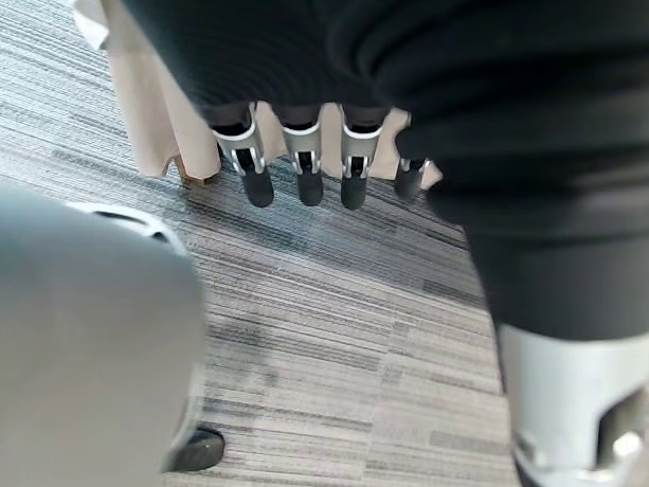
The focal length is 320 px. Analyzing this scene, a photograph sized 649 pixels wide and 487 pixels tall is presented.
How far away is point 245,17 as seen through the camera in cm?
6.4

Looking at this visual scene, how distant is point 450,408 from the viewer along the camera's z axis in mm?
661

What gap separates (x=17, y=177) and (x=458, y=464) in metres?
0.96

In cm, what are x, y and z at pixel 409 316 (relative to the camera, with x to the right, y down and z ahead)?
(17.5, 15.0, 65.1)

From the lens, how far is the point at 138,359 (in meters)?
0.11

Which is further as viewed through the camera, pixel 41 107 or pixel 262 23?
pixel 41 107

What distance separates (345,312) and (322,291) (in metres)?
0.06

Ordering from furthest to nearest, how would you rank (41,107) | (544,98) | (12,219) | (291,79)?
(41,107) > (12,219) > (291,79) > (544,98)

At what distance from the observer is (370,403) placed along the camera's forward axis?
1.998ft

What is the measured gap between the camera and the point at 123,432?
10.1cm

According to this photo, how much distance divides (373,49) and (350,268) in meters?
0.58

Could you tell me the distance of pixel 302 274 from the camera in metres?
0.60

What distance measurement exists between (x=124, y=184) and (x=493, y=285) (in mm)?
625

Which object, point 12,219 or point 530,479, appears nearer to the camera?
point 530,479

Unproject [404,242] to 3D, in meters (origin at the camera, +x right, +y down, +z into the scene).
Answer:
(0.170, -0.001, 0.670)

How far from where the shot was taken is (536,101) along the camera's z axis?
0.05 metres

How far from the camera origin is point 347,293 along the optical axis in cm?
62.0

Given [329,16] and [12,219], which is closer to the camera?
[329,16]

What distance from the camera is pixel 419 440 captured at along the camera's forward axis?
2.068 feet

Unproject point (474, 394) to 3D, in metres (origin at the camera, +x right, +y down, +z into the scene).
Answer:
(0.328, 0.330, 0.683)

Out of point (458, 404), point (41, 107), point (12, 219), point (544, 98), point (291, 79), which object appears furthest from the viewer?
point (458, 404)

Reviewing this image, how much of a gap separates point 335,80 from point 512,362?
0.07 meters

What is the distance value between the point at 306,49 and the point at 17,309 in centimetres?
10.5
